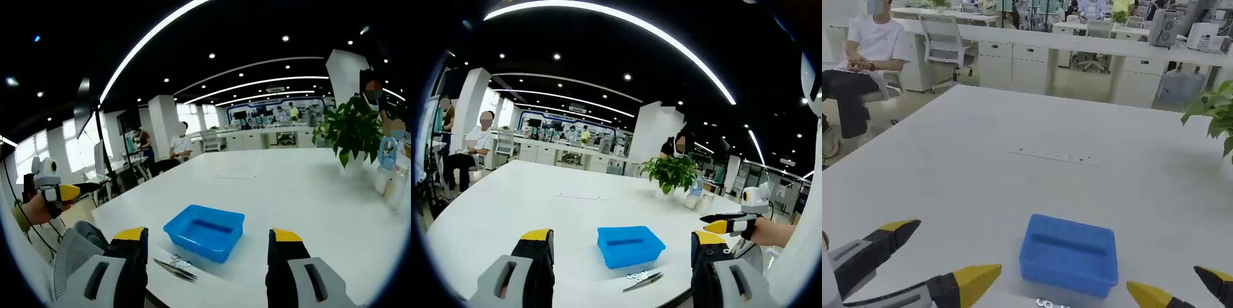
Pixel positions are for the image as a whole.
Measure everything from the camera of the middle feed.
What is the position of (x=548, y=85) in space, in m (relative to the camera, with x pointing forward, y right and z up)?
(3.335, -2.514, 2.668)

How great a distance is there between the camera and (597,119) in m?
5.61

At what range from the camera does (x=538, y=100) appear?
4745 millimetres

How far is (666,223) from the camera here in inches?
22.22

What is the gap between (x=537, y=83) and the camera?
3088 millimetres

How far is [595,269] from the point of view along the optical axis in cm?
24.8

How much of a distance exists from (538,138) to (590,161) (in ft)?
10.75

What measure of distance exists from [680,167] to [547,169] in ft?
3.10

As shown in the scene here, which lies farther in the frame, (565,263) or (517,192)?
(517,192)

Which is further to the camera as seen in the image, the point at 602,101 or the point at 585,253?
the point at 602,101

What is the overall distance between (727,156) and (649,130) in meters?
2.02

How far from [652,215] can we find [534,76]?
14.425 feet

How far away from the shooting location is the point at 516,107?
4.68 meters

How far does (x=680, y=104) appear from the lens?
3035mm

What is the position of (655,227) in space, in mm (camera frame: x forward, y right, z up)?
(517, 128, -257)

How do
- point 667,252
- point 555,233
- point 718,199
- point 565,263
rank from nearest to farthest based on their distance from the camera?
point 565,263, point 555,233, point 667,252, point 718,199

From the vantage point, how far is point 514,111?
455.9 cm
